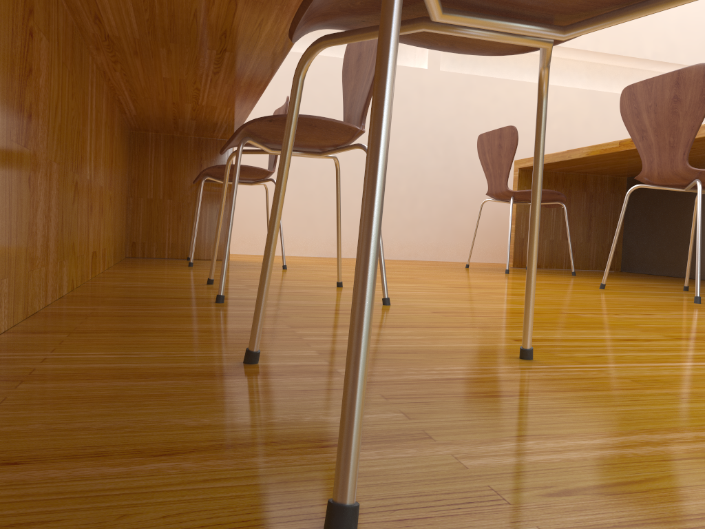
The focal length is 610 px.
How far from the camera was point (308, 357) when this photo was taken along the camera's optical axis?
2.44 feet

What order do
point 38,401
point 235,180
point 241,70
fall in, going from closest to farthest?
1. point 38,401
2. point 235,180
3. point 241,70

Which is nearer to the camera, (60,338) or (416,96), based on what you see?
(60,338)

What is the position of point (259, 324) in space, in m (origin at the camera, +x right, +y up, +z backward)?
(-0.11, -0.07, -0.69)

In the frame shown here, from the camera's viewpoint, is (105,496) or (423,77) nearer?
(105,496)

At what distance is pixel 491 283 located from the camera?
7.08 ft

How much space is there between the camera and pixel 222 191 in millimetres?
1586

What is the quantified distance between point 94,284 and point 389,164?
101 inches

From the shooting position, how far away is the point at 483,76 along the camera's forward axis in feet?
13.0

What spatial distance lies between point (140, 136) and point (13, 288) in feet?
6.50

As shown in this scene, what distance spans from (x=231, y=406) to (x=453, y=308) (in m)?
0.86

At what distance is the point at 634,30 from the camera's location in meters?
4.24

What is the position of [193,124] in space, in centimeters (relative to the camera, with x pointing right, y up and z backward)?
(-63, 56, -243)

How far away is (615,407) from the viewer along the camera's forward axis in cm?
58

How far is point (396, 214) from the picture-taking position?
3.85 meters

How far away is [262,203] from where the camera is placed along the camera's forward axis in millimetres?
3613

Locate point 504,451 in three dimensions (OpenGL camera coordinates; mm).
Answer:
(111, -136, -446)

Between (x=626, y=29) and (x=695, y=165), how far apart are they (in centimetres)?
171

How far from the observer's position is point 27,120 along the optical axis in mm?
909

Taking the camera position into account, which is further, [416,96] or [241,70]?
[416,96]

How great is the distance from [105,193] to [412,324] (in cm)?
124

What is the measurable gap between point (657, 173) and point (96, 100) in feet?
5.56

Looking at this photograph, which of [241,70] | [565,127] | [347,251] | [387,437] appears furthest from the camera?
[565,127]
